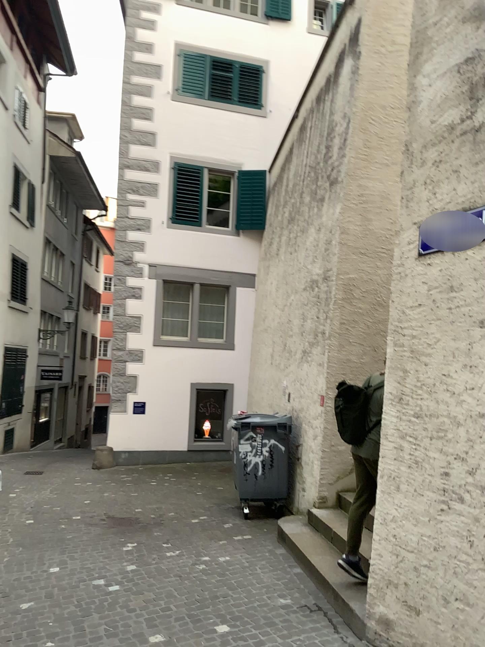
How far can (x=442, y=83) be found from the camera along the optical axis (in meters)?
3.61

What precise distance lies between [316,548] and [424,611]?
1.63m

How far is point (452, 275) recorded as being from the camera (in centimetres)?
332

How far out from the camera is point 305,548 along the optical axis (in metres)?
4.77

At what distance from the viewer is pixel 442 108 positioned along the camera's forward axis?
359 centimetres

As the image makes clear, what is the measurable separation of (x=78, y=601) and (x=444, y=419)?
3240 mm

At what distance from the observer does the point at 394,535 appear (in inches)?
137

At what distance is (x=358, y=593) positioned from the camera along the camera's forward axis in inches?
157

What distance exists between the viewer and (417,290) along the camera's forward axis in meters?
3.60

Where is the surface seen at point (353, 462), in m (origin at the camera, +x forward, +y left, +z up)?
(4.39, -0.90, -1.15)

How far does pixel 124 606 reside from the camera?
4.24 metres

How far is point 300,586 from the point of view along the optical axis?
4.48 m

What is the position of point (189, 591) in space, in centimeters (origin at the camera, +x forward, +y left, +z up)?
(447, 45, -223)

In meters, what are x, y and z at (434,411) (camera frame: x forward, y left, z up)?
(3.31, -1.17, -0.55)
